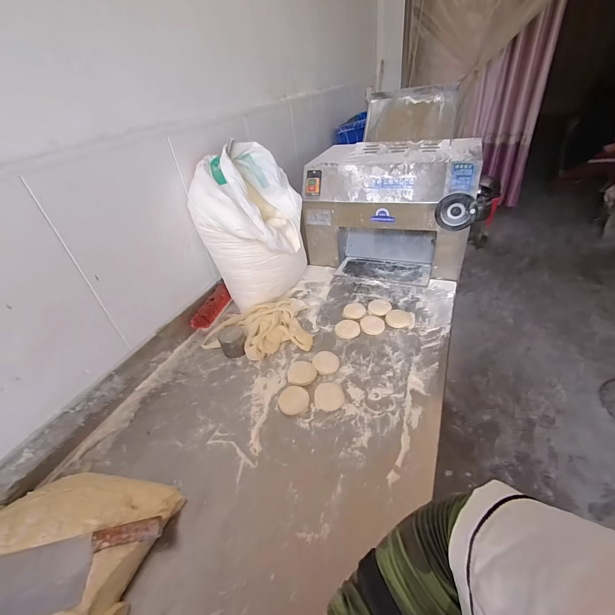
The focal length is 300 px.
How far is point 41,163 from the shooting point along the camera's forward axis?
625mm

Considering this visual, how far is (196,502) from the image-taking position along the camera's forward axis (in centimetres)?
60.7

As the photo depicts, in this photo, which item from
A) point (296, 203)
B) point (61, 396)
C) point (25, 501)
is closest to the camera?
point (25, 501)

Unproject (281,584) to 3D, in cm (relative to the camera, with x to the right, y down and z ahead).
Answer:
(-4.2, 45.0, 49.4)

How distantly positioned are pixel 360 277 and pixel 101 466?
38.52 inches

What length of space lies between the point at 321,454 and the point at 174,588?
1.084 feet

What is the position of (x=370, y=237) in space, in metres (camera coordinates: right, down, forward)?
(0.271, -0.300, 1.308)

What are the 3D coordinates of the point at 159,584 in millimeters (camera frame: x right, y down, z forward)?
(-251, 469, 514)

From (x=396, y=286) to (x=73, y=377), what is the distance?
3.308 feet

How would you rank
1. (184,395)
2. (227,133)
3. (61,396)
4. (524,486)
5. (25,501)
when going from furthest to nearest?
(524,486) → (227,133) → (184,395) → (61,396) → (25,501)

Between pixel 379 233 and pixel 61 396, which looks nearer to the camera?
pixel 61 396

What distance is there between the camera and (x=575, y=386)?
65.30 inches

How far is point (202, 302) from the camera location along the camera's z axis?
3.503 feet

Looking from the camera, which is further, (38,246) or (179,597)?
(38,246)

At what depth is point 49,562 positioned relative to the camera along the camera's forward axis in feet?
1.67

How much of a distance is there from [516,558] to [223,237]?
2.988ft

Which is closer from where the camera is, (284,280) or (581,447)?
(284,280)

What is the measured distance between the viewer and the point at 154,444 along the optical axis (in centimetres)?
71.9

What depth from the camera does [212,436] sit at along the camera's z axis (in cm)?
71.2

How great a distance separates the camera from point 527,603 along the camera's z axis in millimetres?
175

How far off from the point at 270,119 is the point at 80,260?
0.99 meters

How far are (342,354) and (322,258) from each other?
0.54 meters

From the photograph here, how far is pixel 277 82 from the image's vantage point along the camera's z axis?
4.278 ft
